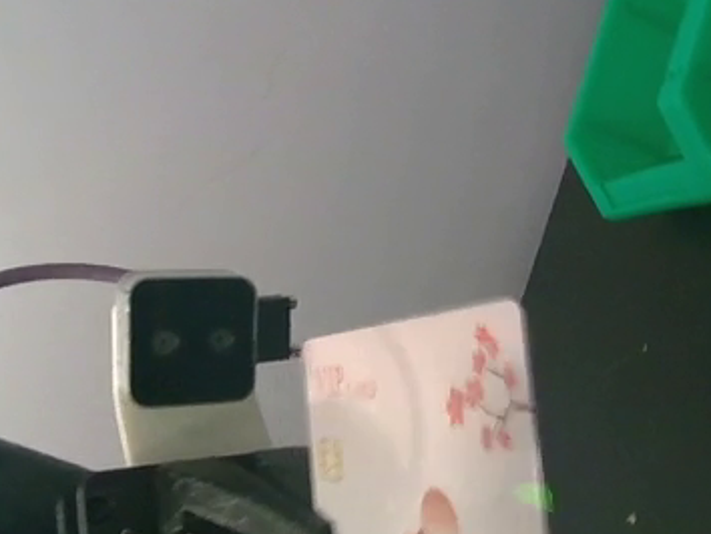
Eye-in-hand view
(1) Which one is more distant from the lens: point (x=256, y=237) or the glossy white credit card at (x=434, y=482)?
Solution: point (x=256, y=237)
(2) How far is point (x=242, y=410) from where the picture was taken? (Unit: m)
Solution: approx. 0.257 metres
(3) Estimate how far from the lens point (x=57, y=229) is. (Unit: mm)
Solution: approx. 683 millimetres
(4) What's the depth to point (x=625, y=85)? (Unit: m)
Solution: approx. 0.565 metres
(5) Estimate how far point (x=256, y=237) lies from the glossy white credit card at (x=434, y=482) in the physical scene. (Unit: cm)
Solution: approx. 60.3 centimetres
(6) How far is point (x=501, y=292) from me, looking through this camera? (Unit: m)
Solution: approx. 0.782 metres
